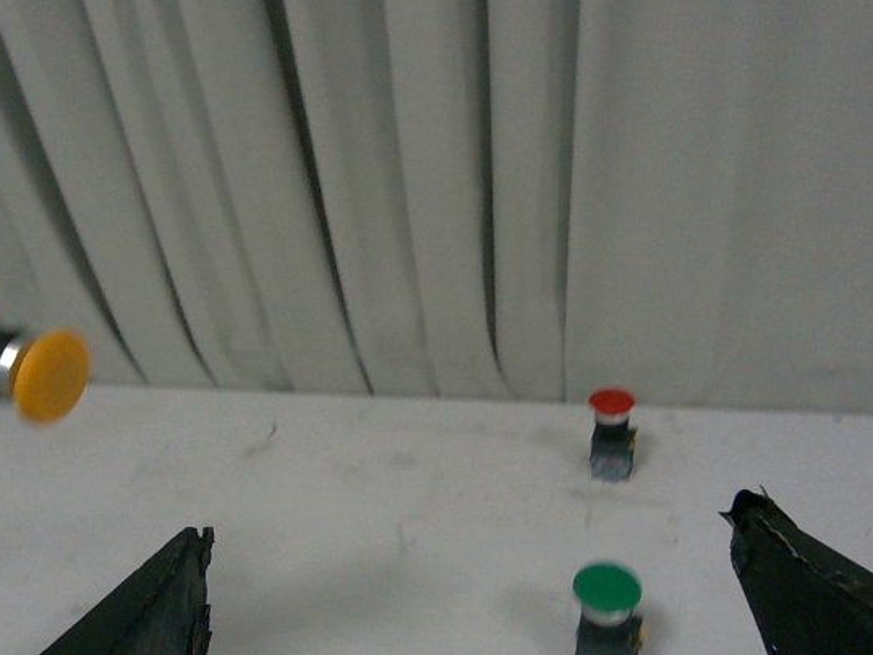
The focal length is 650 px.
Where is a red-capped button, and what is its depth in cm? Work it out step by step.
Pixel: (609, 401)
Edges: (590, 402), (634, 402)
Size in pixels = 634 - 590 = 44 px
Actual size ≈ 3.5 cm
Distance from the camera = focal length · actual size / size in pixels = 650 · 3.5 / 44 = 51.7 cm
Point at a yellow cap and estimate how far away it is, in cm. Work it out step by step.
Pixel: (52, 370)
Edges: (50, 333), (50, 420)
Size in pixels = 420 - 333 = 87 px
Actual size ≈ 3.3 cm
Distance from the camera = focal length · actual size / size in pixels = 650 · 3.3 / 87 = 24.7 cm
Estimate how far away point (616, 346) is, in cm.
62.3
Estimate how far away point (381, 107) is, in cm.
57.6
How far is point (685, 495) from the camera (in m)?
0.53
